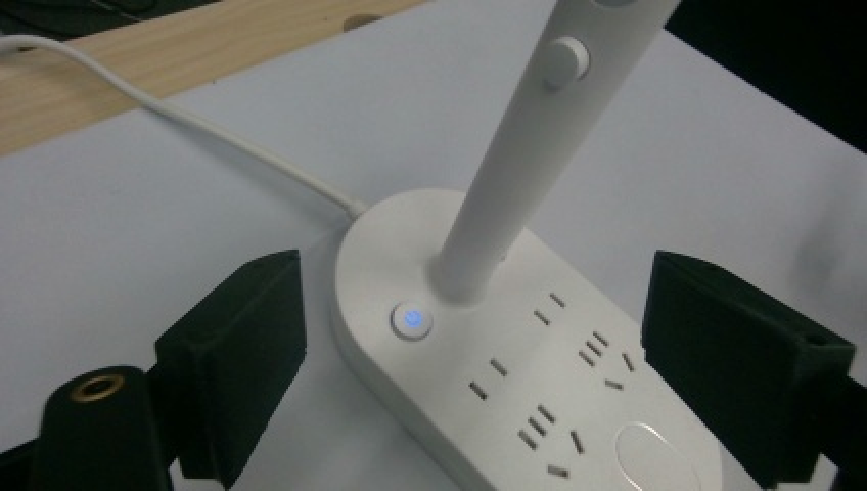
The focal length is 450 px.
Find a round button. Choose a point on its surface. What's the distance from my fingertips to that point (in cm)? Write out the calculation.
Where the fingertips would meet: at (471, 275), depth ≈ 11.4 cm
Round button: at (409, 318), depth ≈ 17.0 cm
Forward = object depth − fingertip depth = 17.0 − 11.4 = 5.6 cm
Right of the fingertips ≈ -1.9 cm
Down from the fingertips ≈ 2.0 cm
Distance = √(forward² + right² + down²) = √(5.6² + (-1.9)² + 2.0²) = 6.2 cm
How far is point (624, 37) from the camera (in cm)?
8.8
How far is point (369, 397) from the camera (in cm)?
18.3
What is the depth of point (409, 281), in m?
0.181
